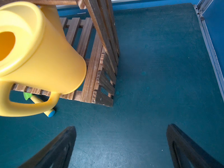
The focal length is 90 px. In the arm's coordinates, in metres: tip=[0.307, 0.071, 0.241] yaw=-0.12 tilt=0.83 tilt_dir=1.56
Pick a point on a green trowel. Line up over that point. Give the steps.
Green trowel: at (27, 96)
Going straight down, the gripper lands at: (126, 124)
Error right in the picture ≈ -0.376 m
Error up in the picture ≈ 0.090 m
Picture right, in the arm's axes = (cos(yaw), sin(yaw)) = (cos(-0.12), sin(-0.12)) = (0.993, -0.120)
Picture up, in the arm's axes = (-sin(yaw), cos(yaw)) = (0.120, 0.993)
Move = error right × picture right + error up × picture up = -0.376 × (0.993, -0.120) + 0.090 × (0.120, 0.993) = (-0.363, 0.134) m
New position = tip + move = (0.307, 0.071) + (-0.363, 0.134) = (-0.056, 0.205) m
Length of the move = √((-0.363)² + 0.134²) = 0.387 m
Lined up before the move (within 0.02 m)? 0.387 ≥ 0.02, so no
